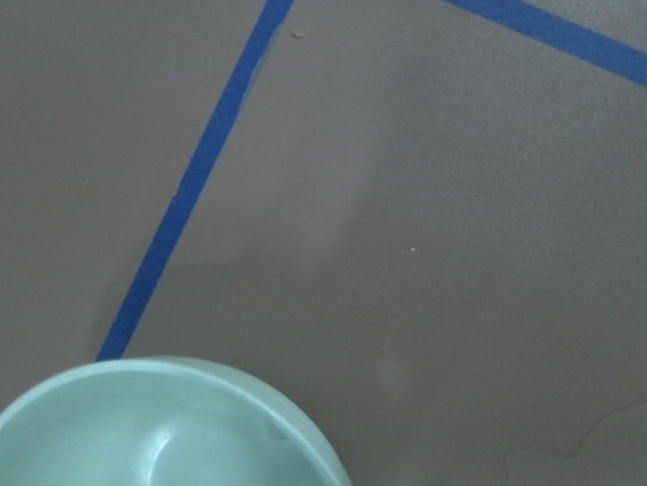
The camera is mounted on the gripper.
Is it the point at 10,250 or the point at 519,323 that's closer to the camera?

the point at 519,323

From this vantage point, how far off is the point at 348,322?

18.5 cm

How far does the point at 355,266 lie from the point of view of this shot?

18.4 cm

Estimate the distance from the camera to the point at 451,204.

17.8 cm

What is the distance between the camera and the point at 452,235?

17.8 cm

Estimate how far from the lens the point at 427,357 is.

18.1 cm

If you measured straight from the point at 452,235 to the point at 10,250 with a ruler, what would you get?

18.2 cm

